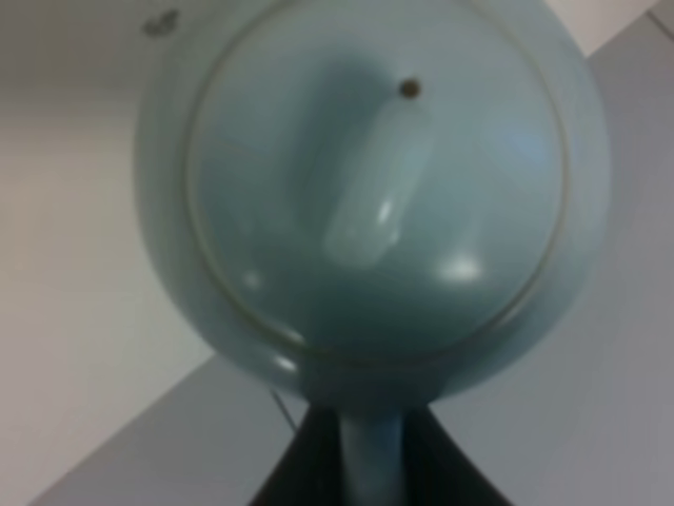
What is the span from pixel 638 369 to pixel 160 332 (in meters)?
0.344

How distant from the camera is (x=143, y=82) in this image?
0.651ft

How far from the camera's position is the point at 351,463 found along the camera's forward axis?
10.4 centimetres

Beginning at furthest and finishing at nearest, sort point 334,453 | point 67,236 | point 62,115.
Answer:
point 67,236, point 62,115, point 334,453

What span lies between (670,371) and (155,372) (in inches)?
14.21

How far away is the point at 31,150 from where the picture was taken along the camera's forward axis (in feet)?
0.650

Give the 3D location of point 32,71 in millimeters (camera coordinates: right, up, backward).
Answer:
(-83, 51, -176)

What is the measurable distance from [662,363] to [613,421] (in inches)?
2.18

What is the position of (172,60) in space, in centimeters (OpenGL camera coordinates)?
(-4.9, 5.9, -19.1)

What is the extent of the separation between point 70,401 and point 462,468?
316mm

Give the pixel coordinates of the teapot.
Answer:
(369, 190)

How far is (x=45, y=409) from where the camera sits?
34.9 cm

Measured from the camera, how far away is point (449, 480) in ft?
0.287

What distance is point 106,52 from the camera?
0.602 ft

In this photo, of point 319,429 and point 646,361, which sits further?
point 646,361

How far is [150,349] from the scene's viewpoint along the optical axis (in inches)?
13.79

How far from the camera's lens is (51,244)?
0.783ft

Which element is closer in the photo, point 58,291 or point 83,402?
point 58,291
